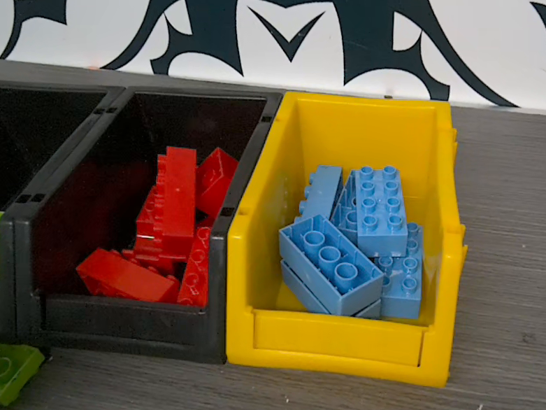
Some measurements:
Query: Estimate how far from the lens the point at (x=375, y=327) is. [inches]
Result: Roughly 9.3 inches.
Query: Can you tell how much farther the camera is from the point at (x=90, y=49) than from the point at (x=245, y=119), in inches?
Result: Depth difference is 11.0 inches.
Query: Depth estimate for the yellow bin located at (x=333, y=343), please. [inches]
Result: Estimated at 9.5 inches.
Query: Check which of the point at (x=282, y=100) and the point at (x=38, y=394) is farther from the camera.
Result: Looks like the point at (x=282, y=100).
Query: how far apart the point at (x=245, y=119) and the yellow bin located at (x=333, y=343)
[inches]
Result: Estimated: 7.1 inches.
